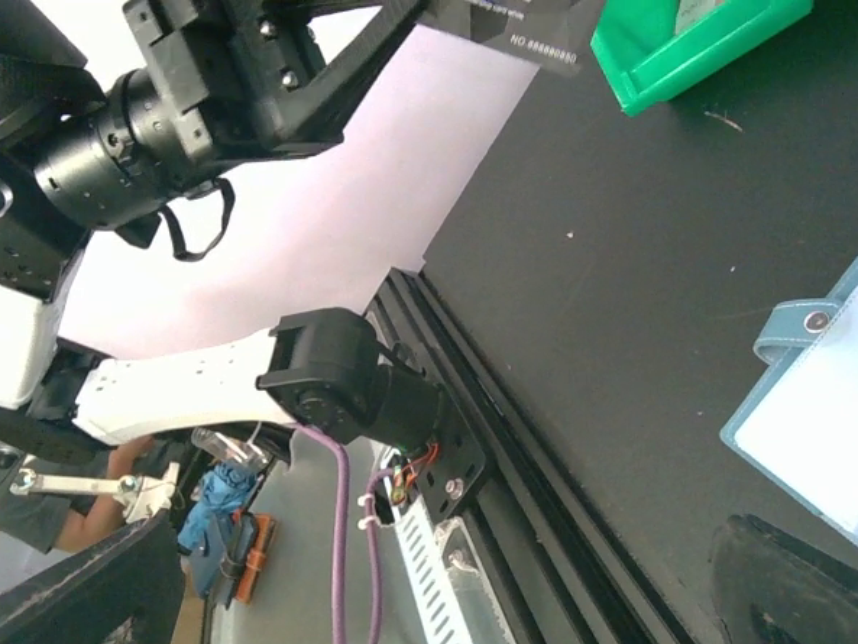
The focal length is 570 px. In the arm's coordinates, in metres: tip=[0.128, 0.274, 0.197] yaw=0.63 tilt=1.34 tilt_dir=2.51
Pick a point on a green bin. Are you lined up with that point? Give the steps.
Green bin: at (648, 64)
Going straight down, the gripper lands: right of the image
Error right in the image ~ 0.039 m, ignoring height (the point only appears left of the landing spot because of the viewpoint)
Error up in the image ~ 0.352 m
Image right, in the arm's axes = (cos(yaw), sin(yaw)) = (cos(0.63), sin(0.63)) = (0.808, 0.589)
Image up, in the arm's axes = (-sin(yaw), cos(yaw)) = (-0.589, 0.808)
Move = error right * image right + error up * image up = 0.039 * (0.808, 0.589) + 0.352 * (-0.589, 0.808) = (-0.176, 0.307) m
Goal = tip + move = (0.128, 0.274) + (-0.176, 0.307) = (-0.048, 0.581) m
Distance to move = sqrt((-0.176)**2 + 0.307**2) = 0.354 m
Lined up (within 0.02 m)? 0.354 >= 0.02, so no
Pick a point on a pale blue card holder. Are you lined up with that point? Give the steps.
Pale blue card holder: at (816, 426)
Going straight down, the gripper lands: right of the image
Error right in the image ~ 0.015 m, ignoring height (the point only appears left of the landing spot because of the viewpoint)
Error up in the image ~ 0.090 m
Image right, in the arm's axes = (cos(yaw), sin(yaw)) = (cos(0.63), sin(0.63)) = (0.808, 0.589)
Image up, in the arm's axes = (-sin(yaw), cos(yaw)) = (-0.589, 0.808)
Move = error right * image right + error up * image up = 0.015 * (0.808, 0.589) + 0.090 * (-0.589, 0.808) = (-0.041, 0.082) m
Goal = tip + move = (0.128, 0.274) + (-0.041, 0.082) = (0.087, 0.356) m
Distance to move = sqrt((-0.041)**2 + 0.082**2) = 0.092 m
Lined up (within 0.02 m)? 0.092 >= 0.02, so no
